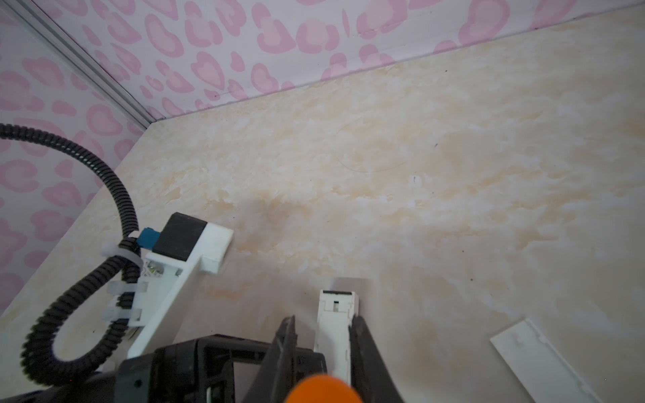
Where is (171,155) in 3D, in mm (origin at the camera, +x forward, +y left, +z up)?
(458, 303, 88)

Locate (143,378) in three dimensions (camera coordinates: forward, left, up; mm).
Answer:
(99, 78, -72)

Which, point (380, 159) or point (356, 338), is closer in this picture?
point (356, 338)

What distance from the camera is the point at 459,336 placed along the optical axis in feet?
0.526

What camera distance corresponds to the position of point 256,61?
17.47 inches

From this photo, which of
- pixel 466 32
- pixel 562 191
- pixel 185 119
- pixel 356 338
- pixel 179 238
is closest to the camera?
pixel 356 338

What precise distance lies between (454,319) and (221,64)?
54.7 centimetres

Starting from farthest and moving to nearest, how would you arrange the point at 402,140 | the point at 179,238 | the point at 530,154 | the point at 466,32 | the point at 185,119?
the point at 185,119 → the point at 466,32 → the point at 402,140 → the point at 530,154 → the point at 179,238

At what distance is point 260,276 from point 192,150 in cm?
31.7

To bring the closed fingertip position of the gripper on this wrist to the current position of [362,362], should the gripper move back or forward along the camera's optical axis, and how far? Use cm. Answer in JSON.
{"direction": "back", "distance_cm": 2.7}

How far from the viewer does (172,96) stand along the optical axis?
0.560 metres

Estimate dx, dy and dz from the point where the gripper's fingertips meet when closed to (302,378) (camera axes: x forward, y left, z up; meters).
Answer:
(0.048, 0.010, -0.054)

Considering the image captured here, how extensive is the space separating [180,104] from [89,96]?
199 millimetres

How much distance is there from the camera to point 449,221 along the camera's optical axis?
204mm

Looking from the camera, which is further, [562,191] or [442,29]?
[442,29]

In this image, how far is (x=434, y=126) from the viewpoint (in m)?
0.265

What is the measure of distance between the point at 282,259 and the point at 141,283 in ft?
0.401

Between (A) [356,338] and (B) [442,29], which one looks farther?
(B) [442,29]

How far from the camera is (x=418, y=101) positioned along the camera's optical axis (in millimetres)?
295

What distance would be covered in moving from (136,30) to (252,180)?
406 mm

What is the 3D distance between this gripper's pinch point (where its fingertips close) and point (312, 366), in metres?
0.071

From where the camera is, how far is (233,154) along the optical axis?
1.251 feet

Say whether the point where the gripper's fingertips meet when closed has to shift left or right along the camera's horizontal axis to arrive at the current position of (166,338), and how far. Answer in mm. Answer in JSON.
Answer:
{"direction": "left", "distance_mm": 96}

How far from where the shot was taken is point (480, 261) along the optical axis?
0.180 metres

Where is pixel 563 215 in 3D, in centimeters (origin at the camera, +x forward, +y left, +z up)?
(17.6, -19.0, -1.0)

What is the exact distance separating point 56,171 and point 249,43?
0.501 m

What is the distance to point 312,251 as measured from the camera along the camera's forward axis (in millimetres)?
235
